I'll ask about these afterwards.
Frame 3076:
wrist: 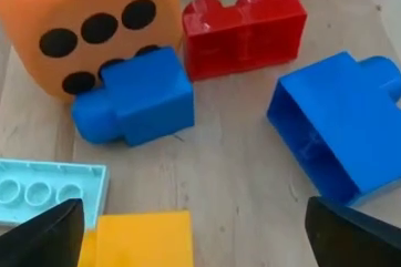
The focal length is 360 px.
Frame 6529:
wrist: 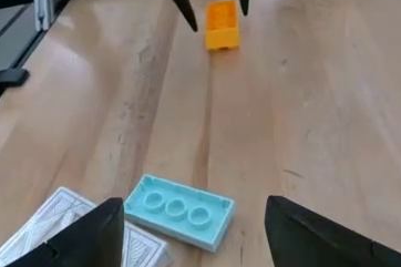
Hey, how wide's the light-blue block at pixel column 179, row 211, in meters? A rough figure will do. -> 0.03 m
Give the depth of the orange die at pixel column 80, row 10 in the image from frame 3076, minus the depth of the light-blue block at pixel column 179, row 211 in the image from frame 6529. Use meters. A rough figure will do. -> -0.07 m
